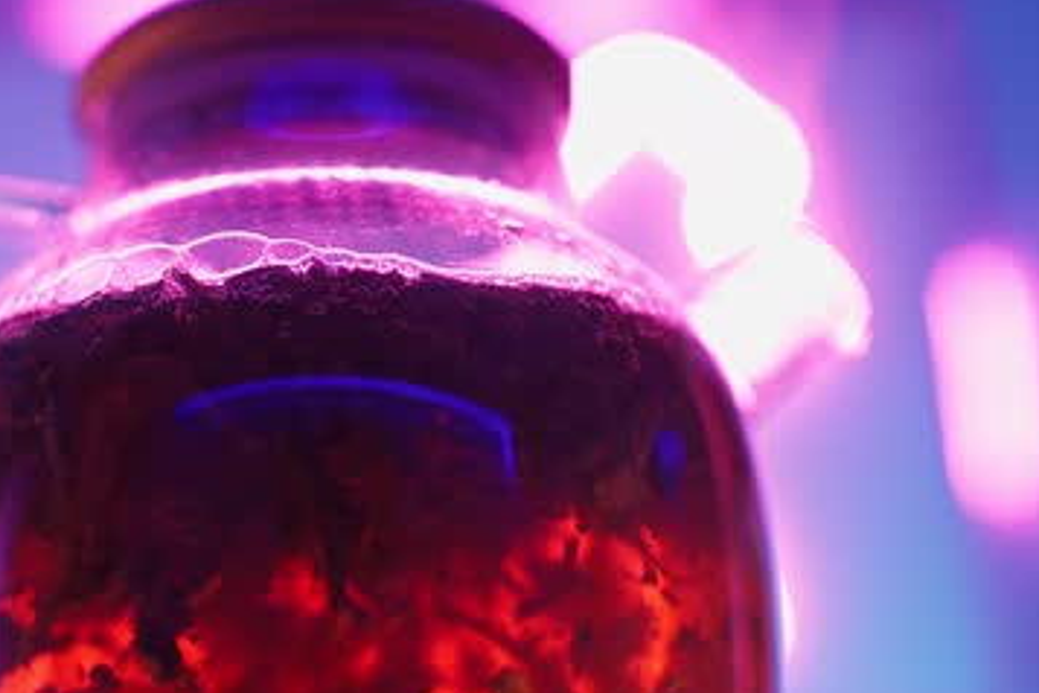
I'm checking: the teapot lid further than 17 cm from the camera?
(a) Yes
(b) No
a
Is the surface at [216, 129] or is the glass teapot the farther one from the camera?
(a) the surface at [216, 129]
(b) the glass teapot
a
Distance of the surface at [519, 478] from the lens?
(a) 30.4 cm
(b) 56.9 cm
a
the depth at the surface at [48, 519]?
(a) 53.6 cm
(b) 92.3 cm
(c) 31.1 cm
c
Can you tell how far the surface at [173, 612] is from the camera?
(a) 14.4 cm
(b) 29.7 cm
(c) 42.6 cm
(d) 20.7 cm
b
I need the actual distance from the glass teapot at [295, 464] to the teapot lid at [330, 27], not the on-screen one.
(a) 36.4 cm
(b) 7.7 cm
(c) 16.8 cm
b
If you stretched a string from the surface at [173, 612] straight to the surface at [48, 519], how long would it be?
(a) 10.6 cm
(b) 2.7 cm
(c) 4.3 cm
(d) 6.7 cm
b
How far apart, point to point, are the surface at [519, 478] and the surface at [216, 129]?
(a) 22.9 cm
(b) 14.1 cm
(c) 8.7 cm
c
